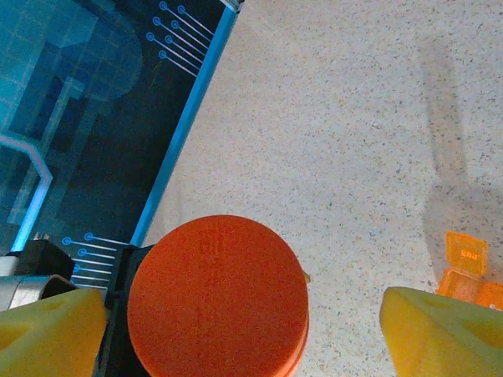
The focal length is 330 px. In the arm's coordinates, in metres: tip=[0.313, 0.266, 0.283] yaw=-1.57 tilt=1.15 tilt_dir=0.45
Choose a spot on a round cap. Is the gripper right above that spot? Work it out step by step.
Round cap: at (219, 298)
Spot straight below the gripper: (241, 304)
Error right in the picture ≈ 0.001 m
Error up in the picture ≈ 0.000 m
Picture right, in the arm's axes = (cos(yaw), sin(yaw)) = (cos(-1.57), sin(-1.57)) = (0.001, -1.000)
Picture up, in the arm's axes = (-sin(yaw), cos(yaw)) = (1.000, 0.001)
Move = error right × picture right + error up × picture up = 0.001 × (0.001, -1.000) + 0.000 × (1.000, 0.001) = (0.000, -0.001) m
New position = tip + move = (0.313, 0.266) + (0.000, -0.001) = (0.313, 0.265) m
Distance to move = √(0.000² + (-0.001)²) = 0.001 m
Lined up (within 0.02 m)? 0.001 < 0.02, so yes
